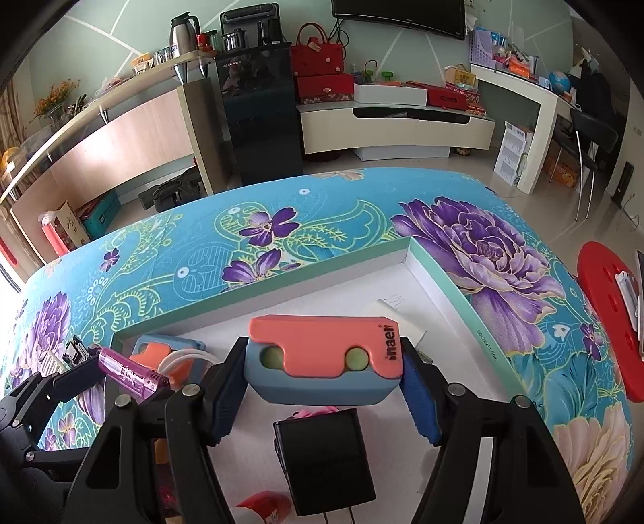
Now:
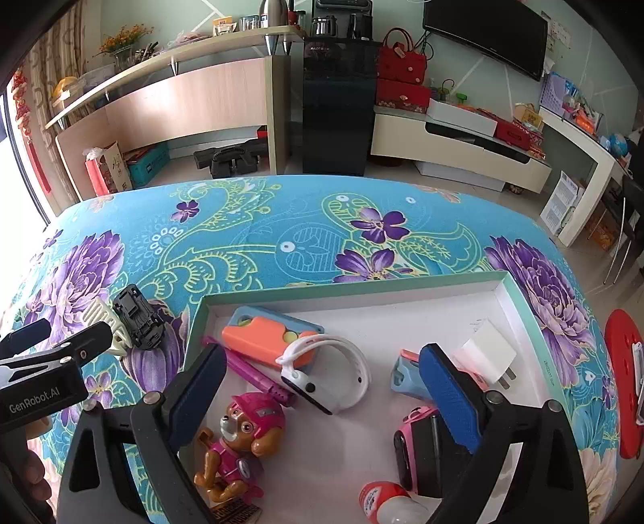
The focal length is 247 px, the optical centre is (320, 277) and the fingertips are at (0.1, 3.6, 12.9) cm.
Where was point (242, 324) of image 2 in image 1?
[141, 352]
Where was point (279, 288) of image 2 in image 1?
[167, 312]
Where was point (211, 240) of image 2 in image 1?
[127, 281]
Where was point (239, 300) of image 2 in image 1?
[140, 330]
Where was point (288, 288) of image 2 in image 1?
[174, 310]
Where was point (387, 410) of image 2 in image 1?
[272, 416]
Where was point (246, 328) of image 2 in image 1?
[143, 354]
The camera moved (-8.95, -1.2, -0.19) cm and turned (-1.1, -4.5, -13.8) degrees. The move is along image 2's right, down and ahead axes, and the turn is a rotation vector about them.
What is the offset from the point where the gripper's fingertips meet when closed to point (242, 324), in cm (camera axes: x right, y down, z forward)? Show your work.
Same point in image 1: (141, 352)
Lens distortion: too large to triangulate
Depth by eye ≈ 17.9 cm
Right of the camera ≈ -6.0 cm
Down from the camera ≈ 3.6 cm
From the fingertips = (right, down, depth) − fingertips = (-6.0, 3.6, 17.9) − (0.1, 3.6, 12.9) = (-6.1, 0.0, 5.0) cm
Between the fingers? no
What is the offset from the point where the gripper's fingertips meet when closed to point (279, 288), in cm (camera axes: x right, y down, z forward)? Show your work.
Same point in image 1: (167, 312)
Lens distortion: too large to triangulate
Depth by eye ≈ 18.5 cm
Right of the camera = (x − centre x) × depth ÷ focal length = (279 − 320) × 18.5 ÷ 247 = -3.1 cm
Down from the camera = (y − centre y) × depth ÷ focal length = (288 − 277) × 18.5 ÷ 247 = 0.8 cm
From the fingertips = (right, down, depth) − fingertips = (-3.1, 0.8, 18.5) − (0.1, 3.6, 12.9) = (-3.2, -2.8, 5.6) cm
Between the fingers? no
